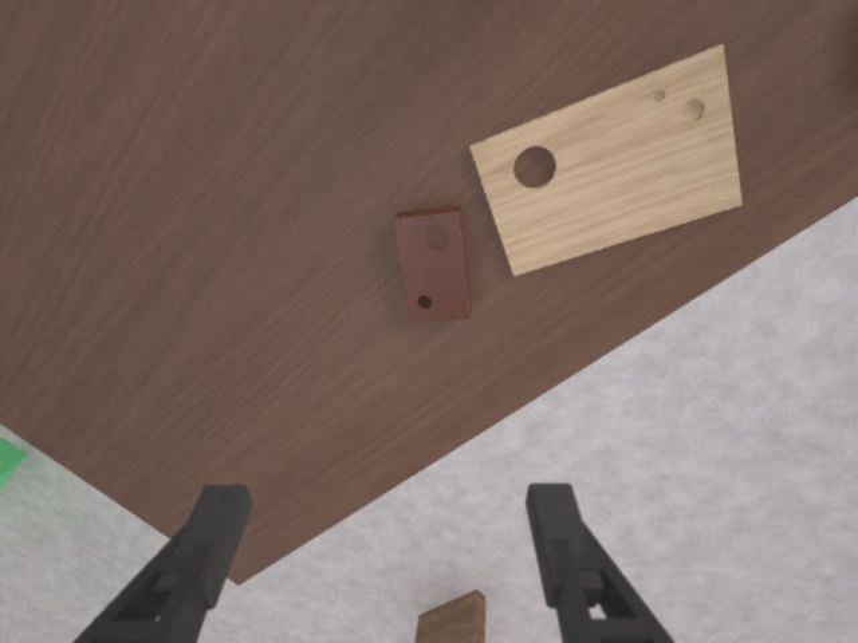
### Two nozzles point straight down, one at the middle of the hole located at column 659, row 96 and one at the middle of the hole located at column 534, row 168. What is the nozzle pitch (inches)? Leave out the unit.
3.7

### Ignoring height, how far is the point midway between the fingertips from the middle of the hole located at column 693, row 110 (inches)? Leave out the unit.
6.7

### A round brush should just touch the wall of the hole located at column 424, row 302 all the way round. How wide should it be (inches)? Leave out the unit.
0.5

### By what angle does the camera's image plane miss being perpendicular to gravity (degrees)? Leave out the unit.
28

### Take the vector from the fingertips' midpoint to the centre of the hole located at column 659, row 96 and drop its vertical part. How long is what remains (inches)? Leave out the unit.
6.1

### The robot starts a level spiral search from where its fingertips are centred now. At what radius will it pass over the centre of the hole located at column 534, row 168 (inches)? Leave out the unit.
2.4

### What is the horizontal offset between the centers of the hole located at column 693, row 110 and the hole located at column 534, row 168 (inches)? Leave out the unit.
4.4

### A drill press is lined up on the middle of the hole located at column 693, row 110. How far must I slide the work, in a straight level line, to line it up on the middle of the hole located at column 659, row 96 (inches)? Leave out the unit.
1.0

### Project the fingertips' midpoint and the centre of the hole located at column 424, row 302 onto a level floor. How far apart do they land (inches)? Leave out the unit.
3.4

